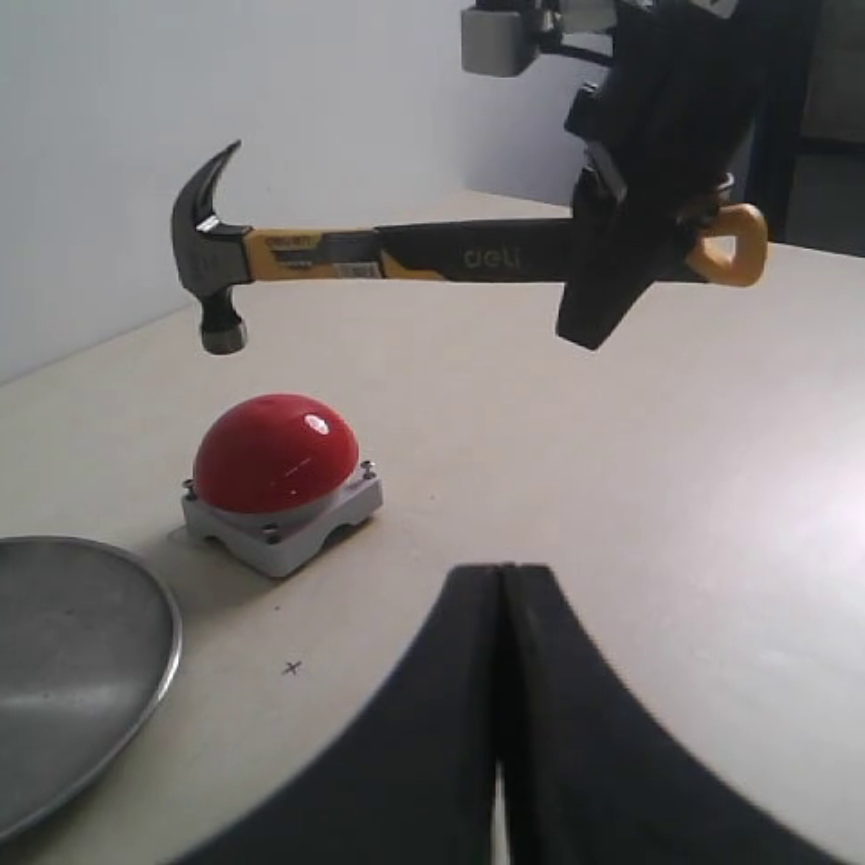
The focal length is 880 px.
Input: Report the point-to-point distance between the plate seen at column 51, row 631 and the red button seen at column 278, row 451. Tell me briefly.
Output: Just about 5 inches.
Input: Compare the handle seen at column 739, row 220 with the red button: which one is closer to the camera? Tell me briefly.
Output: The handle is closer.
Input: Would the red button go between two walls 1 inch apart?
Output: no
